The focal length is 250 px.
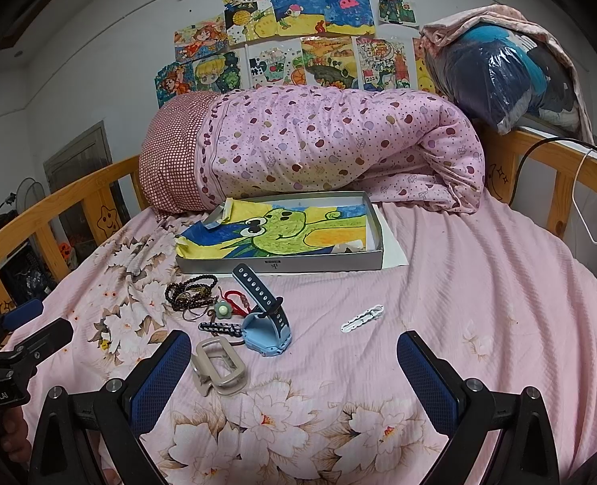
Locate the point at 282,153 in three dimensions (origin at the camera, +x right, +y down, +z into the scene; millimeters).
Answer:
(-33, -189, 496)

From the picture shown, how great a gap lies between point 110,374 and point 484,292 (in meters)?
0.49

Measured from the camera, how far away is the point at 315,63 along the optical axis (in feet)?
3.19

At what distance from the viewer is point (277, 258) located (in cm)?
35.4

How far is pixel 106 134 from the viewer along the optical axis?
3.622 feet

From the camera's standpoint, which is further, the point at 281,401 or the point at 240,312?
the point at 240,312

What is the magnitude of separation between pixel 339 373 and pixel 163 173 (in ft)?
2.02

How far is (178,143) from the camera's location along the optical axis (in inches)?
22.23

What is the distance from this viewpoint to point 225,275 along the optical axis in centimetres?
38.5

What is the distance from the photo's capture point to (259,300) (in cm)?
22.0

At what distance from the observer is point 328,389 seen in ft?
0.64

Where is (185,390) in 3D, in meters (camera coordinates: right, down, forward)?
(-0.116, 0.149, 0.199)

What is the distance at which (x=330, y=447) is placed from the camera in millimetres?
145

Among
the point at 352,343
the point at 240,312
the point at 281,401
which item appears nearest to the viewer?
the point at 281,401

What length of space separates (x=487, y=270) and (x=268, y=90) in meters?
0.68

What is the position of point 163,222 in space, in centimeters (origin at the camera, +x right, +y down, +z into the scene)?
(-37.7, -6.1, 61.5)

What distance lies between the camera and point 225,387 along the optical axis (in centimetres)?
20.4

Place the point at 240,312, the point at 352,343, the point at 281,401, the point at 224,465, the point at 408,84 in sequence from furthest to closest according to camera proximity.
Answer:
the point at 408,84
the point at 240,312
the point at 352,343
the point at 281,401
the point at 224,465

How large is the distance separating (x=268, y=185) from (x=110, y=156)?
137.0cm

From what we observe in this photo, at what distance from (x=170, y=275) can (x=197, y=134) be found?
0.38 meters

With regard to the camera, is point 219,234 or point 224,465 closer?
point 224,465

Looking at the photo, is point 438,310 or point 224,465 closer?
point 224,465

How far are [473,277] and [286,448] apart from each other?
0.31 meters
